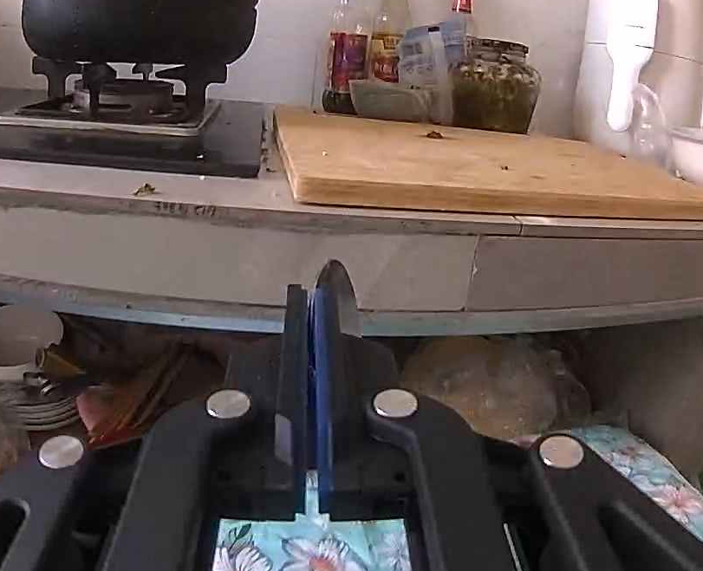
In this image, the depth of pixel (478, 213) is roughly thirty-seven centimetres.
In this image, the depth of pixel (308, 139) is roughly forty-six centimetres.
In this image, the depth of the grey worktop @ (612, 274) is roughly forty centimetres.
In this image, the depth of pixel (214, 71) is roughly fifty-five centimetres.
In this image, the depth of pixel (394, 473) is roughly eight centimetres.
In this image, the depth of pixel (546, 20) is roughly eighty-five centimetres.
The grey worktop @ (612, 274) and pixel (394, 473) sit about thirty-eight centimetres from each other.
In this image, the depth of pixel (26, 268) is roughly thirty-two centimetres.
